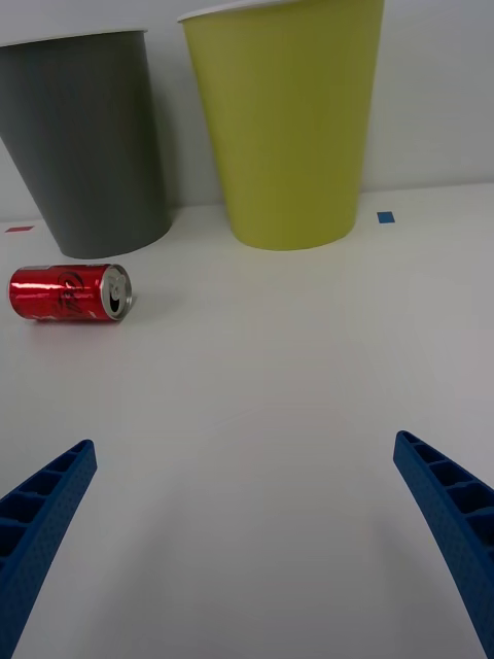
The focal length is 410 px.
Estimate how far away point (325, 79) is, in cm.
35.9
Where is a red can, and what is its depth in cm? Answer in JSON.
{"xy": [100, 291], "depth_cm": 35.4}
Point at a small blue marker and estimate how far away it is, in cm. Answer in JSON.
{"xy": [386, 216], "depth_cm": 51.4}
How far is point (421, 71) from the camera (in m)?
0.51
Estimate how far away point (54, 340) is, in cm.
37.3
